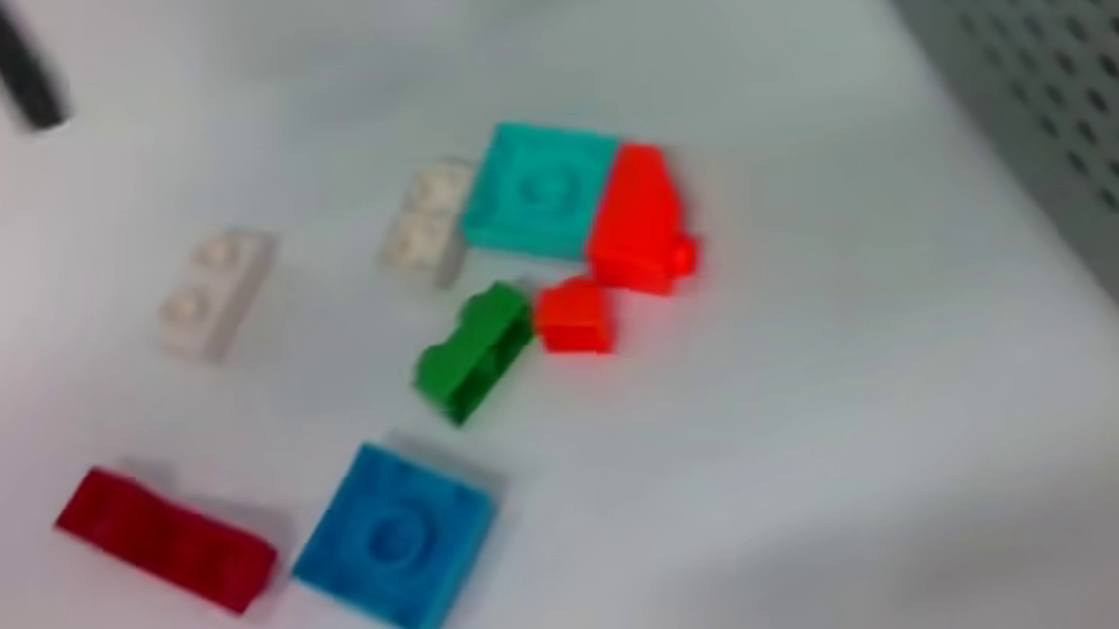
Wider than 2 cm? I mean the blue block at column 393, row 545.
Yes
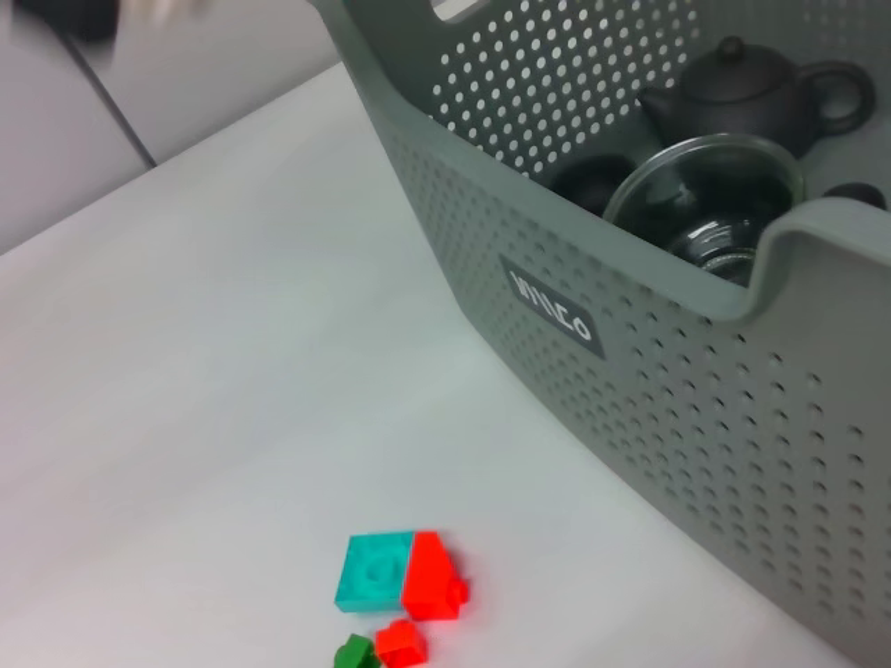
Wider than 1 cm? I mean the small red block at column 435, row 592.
Yes
